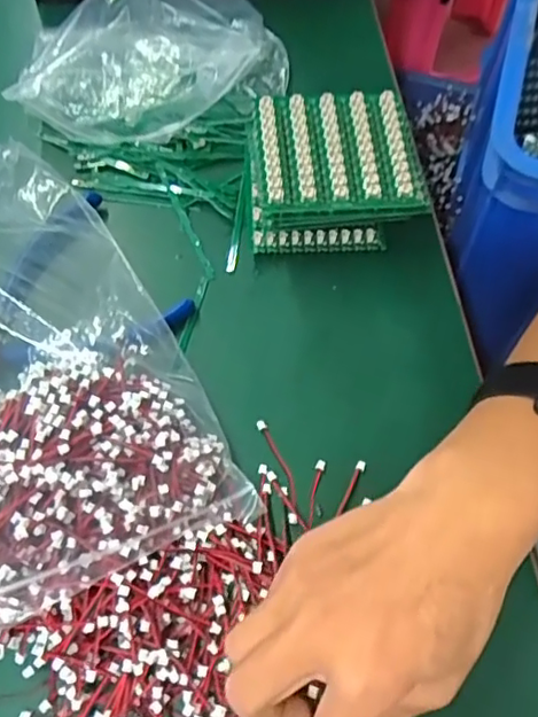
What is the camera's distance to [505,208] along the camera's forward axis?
536 millimetres

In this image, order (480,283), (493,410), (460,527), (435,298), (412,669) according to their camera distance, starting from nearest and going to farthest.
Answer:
1. (412,669)
2. (460,527)
3. (493,410)
4. (435,298)
5. (480,283)

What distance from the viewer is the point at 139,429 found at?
0.32 m

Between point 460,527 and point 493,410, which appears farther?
point 493,410

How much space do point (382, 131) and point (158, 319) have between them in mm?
173

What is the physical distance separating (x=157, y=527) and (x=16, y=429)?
78 millimetres

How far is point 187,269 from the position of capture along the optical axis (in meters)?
0.40

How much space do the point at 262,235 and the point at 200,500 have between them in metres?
0.16

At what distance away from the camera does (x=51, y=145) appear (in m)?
0.44

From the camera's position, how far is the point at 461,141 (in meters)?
0.94

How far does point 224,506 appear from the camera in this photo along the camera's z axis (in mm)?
322

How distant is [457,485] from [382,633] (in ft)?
0.22

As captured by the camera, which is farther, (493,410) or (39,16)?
(39,16)

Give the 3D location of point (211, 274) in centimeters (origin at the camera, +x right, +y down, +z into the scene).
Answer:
(-3.5, -5.1, 39.7)

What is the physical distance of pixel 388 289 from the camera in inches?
15.54

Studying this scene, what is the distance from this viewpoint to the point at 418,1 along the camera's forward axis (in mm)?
1167

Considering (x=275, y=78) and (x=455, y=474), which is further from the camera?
(x=275, y=78)

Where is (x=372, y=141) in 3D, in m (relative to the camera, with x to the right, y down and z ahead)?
(0.059, -0.124, 0.378)

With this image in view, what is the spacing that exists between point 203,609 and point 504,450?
0.502 feet

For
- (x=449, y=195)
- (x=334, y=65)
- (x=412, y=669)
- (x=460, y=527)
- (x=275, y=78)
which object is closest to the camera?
(x=412, y=669)

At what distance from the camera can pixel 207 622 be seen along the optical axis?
0.30 m

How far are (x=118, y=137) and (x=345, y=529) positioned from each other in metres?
0.30

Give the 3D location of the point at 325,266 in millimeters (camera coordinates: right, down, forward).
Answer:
(34, -55, 394)
